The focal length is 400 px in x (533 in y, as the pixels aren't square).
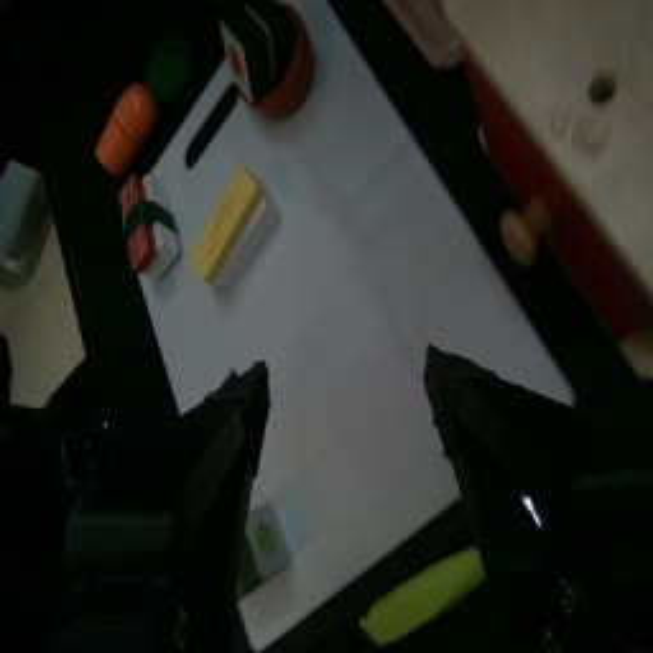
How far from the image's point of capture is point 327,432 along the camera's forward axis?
0.935 feet

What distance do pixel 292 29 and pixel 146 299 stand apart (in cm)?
23.9

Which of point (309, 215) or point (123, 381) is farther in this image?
point (123, 381)

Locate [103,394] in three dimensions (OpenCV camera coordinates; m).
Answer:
(-0.237, 0.053, 0.422)

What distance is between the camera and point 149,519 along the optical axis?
7.1 cm

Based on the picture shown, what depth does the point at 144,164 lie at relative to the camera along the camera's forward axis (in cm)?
42.8

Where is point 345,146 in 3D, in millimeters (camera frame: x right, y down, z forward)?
(15, -104, 307)

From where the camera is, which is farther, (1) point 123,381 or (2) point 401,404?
(1) point 123,381

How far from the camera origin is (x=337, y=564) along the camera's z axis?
0.27 m

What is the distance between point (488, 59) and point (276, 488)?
24.4 cm

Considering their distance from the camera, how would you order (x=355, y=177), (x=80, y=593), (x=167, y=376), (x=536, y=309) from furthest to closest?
(x=167, y=376) > (x=355, y=177) > (x=536, y=309) > (x=80, y=593)

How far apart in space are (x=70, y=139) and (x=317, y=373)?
457mm

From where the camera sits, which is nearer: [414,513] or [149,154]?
[414,513]

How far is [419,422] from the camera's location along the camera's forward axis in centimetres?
25.4

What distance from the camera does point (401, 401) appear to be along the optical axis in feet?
0.86

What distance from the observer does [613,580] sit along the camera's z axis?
67 millimetres

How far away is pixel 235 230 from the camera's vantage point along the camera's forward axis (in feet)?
1.03

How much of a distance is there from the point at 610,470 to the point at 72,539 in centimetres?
9.7

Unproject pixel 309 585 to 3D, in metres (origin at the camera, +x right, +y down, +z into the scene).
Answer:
(-0.011, 0.134, 0.278)

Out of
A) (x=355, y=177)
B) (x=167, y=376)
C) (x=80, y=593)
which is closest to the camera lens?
(x=80, y=593)

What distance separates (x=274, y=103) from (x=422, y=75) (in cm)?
11.2

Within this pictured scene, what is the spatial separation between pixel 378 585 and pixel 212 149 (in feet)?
1.03

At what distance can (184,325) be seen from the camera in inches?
14.62
